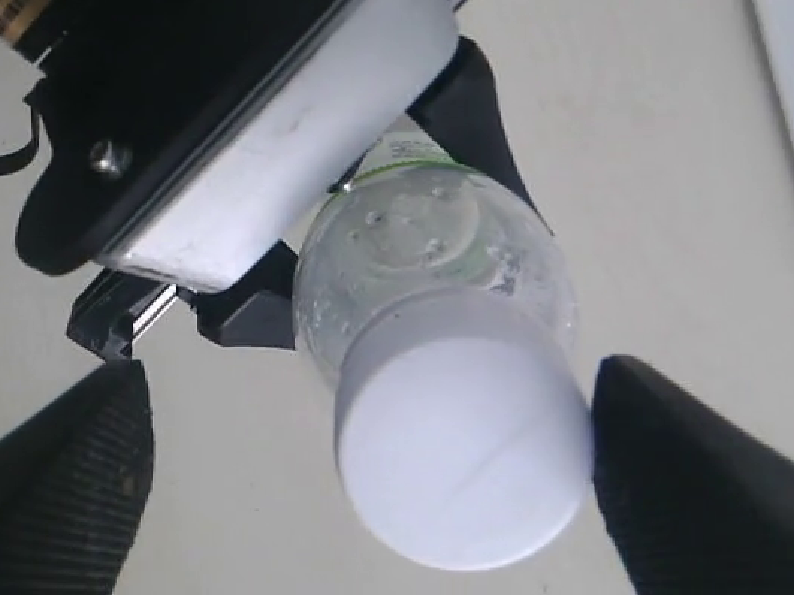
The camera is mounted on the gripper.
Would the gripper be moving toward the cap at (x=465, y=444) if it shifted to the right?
yes
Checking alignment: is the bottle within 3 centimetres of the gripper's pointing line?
yes
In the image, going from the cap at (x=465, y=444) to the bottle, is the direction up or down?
up
